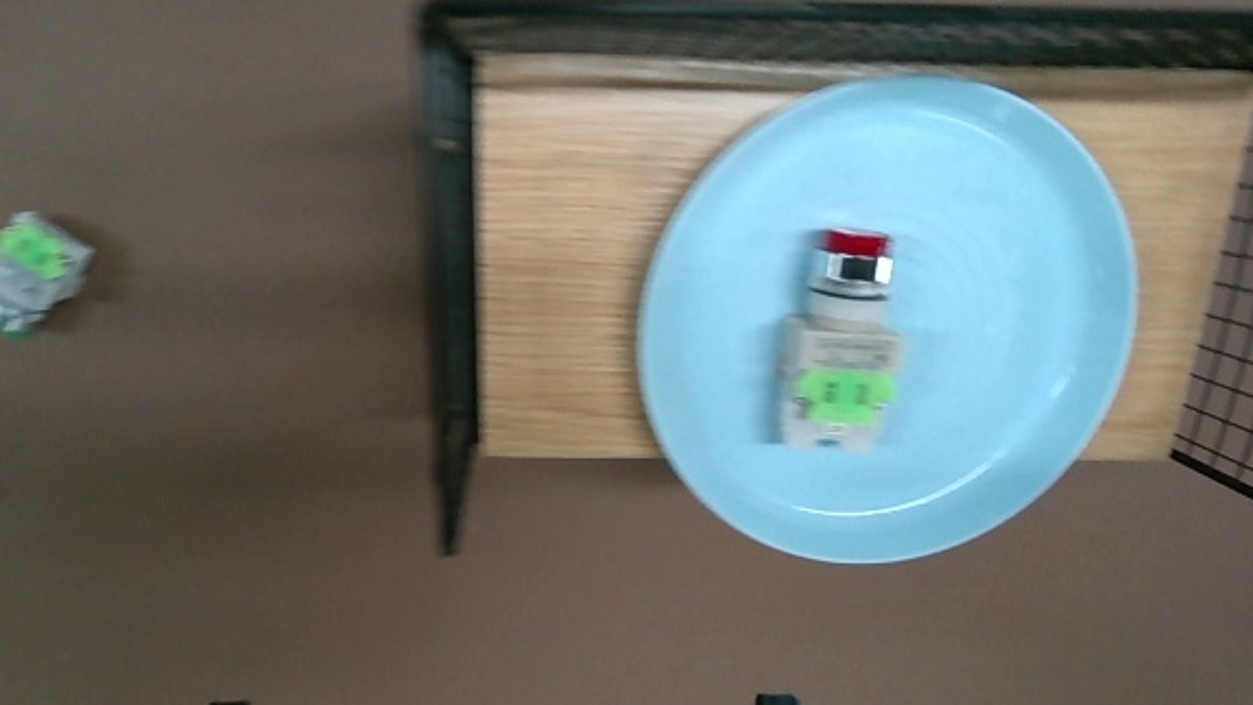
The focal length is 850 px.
Is the red button wider than a width of 0.02 metres? True or false?
True
Move the red button, not the camera: which way, horizontally, gets it centred in the image?
Left
